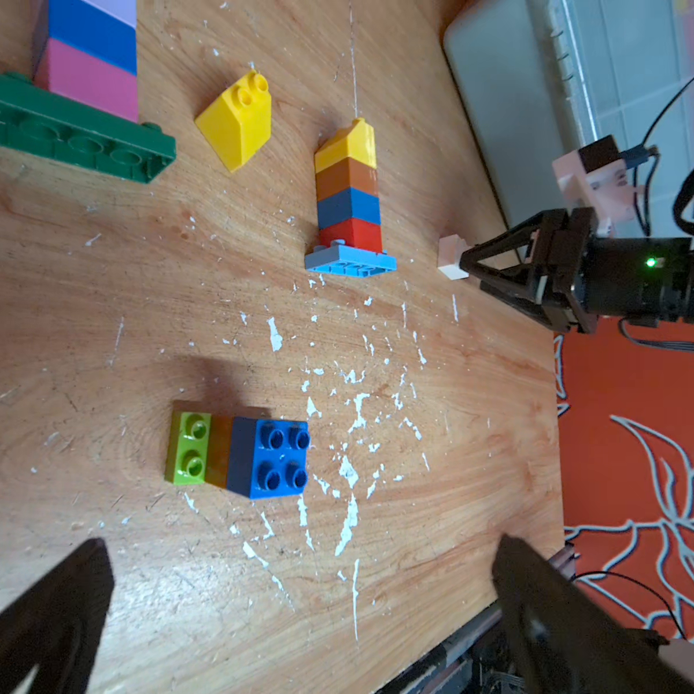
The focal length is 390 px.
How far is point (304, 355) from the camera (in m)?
0.26
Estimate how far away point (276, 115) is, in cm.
25.6
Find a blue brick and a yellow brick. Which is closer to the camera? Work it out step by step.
Blue brick: at (268, 471), depth: about 16.6 cm
Yellow brick: at (233, 124), depth: about 20.2 cm
Comparison: 16.6 < 20.2
Closer to the camera: blue brick
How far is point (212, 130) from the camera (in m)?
0.21
